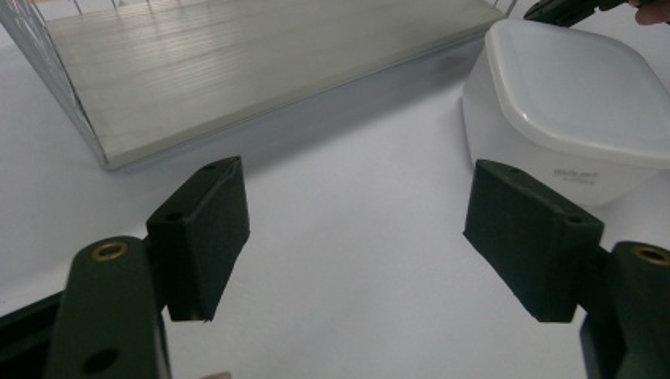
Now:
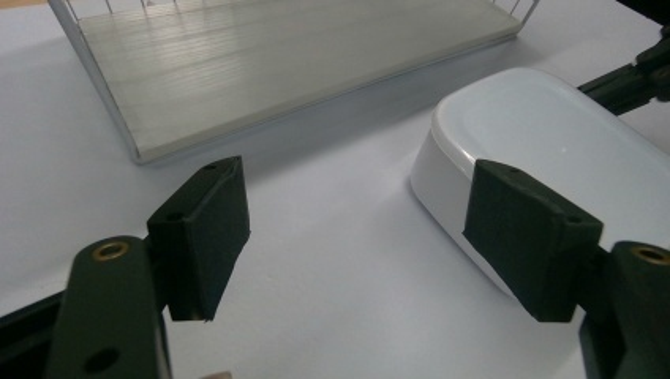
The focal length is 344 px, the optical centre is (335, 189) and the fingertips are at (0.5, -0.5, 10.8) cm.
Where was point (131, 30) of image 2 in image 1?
[102, 32]
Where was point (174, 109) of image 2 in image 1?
[145, 112]
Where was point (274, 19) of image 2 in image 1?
[252, 17]
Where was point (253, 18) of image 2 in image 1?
[231, 16]
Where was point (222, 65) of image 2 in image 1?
[197, 65]
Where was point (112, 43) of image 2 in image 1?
[81, 45]
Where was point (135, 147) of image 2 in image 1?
[102, 153]
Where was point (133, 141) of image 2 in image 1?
[100, 147]
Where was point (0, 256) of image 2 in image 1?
out of view
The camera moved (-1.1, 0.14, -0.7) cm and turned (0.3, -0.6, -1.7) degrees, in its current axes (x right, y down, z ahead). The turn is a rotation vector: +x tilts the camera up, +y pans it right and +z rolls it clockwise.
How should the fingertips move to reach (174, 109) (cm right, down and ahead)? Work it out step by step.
Same point in image 1: (145, 112)
Lens distortion: small
With the camera's turn undone = (145, 112) rotated by (-0.3, 0.6, 1.7) degrees = (152, 109)
Shift in x = 152 - 174 = -22 px
Pixels from centre = 152 - 335 = -183 px
Depth = (focal length × move right - pixels from centre × move ahead) / shift = (344 × (-1.1) - (-183) × (-0.7)) / (-22) = (-378.4 - 128.1) / (-22) = -506.5 / (-22) = 23.0 cm
Right of the camera = (x - centre x) × depth / focal length = (174 - 335) × 23.0 / 344 = -10.8 cm
Down from the camera = (y - centre y) × depth / focal length = (109 - 189) × 23.0 / 344 = -5.3 cm
From the fingertips = (right, down, depth) - fingertips = (-10.8, -5.3, 23.0) - (0.5, -0.5, 10.8) = (-11.3, -4.8, 12.2) cm
Would the fingertips close on that exact spot? no
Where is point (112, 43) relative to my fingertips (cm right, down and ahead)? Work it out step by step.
Same point in image 1: (81, 45)
Lens distortion: small
With the camera's turn undone = (81, 45) rotated by (-0.3, 0.6, 1.7) degrees = (91, 41)
Shift in x = 91 - 112 = -21 px
Pixels from centre = 91 - 335 = -244 px
Depth = (focal length × move right - pixels from centre × move ahead) / shift = (344 × (-1.1) - (-244) × (-0.7)) / (-21) = (-378.4 - 170.8) / (-21) = -549.2 / (-21) = 26.2 cm
Right of the camera ≈ -17.2 cm
Down from the camera ≈ -11.2 cm
From the fingertips = (right, down, depth) - fingertips = (-17.2, -11.2, 26.2) - (0.5, -0.5, 10.8) = (-17.7, -10.7, 15.4) cm
Would the fingertips close on that exact spot? no
